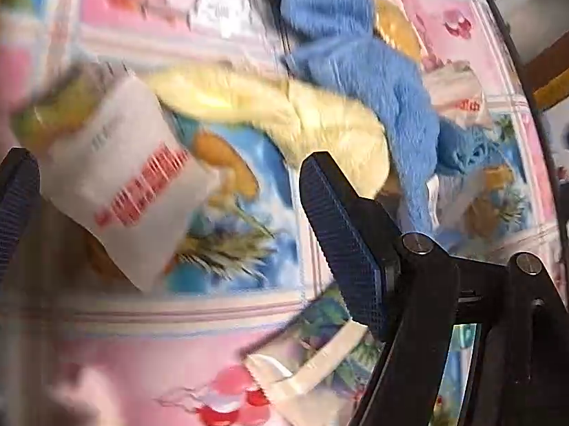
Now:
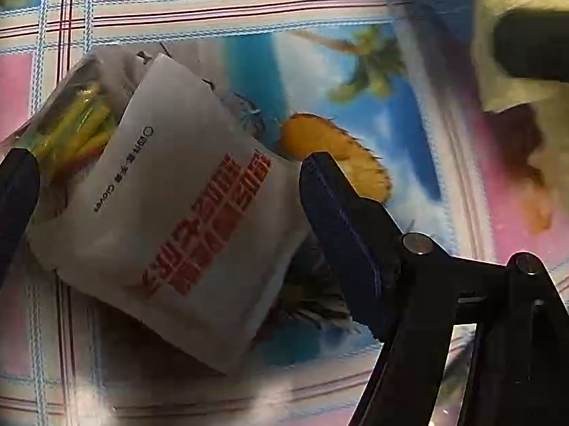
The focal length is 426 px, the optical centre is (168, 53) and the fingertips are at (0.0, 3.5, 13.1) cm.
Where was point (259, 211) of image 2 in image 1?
[177, 184]
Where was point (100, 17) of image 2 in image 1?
[84, 36]
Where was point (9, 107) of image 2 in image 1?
[10, 82]
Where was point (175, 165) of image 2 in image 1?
[130, 144]
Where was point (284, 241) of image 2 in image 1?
[190, 206]
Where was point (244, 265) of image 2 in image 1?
[165, 216]
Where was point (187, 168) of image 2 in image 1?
[139, 147]
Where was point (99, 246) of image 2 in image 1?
[79, 185]
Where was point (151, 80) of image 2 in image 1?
[124, 88]
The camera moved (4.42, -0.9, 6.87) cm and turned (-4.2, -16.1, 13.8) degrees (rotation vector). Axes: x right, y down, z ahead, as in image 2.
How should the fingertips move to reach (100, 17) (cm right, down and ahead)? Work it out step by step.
In image 1: (84, 36)
Lens distortion: small
With the camera's turn undone = (84, 36) rotated by (4.2, 16.1, -13.8) degrees = (198, 11)
Shift in x = 198 - 100 = 98 px
Pixels from centre = 198 - 168 = 30 px
Depth = (focal length * move right - pixels from centre * move ahead) / shift = (426 * 4.42 - 30 * 6.87) / 98 = (1882.92 - 206.1) / 98 = 1676.82 / 98 = 17.1 cm
Right of the camera = (x - centre x) * depth / focal length = (100 - 168) * 17.1 / 426 = -2.7 cm
Down from the camera = (y - centre y) * depth / focal length = (17 - 53) * 17.1 / 426 = -1.4 cm
Offset = (right, down, depth) - fingertips = (-2.7, -1.4, 17.1) - (0.0, 3.5, 13.1) = (-2.7, -4.9, 4.0) cm
Between the fingers? no
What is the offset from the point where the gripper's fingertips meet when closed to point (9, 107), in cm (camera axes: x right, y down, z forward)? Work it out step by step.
In image 1: (10, 82)
Lens distortion: small
With the camera's turn undone = (10, 82) rotated by (4.2, 16.1, -13.8) degrees = (143, 71)
Shift in x = 143 - 9 = 134 px
Pixels from centre = 143 - 168 = -25 px
Depth = (focal length * move right - pixels from centre * move ahead) / shift = (426 * 4.42 - (-25) * 6.87) / 134 = (1882.92 - (-171.75)) / 134 = 2054.67 / 134 = 15.3 cm
Right of the camera ≈ -6.1 cm
Down from the camera ≈ 2.0 cm
Offset = (right, down, depth) - fingertips = (-6.1, 2.0, 15.3) - (0.0, 3.5, 13.1) = (-6.1, -1.5, 2.2) cm
Between the fingers? no
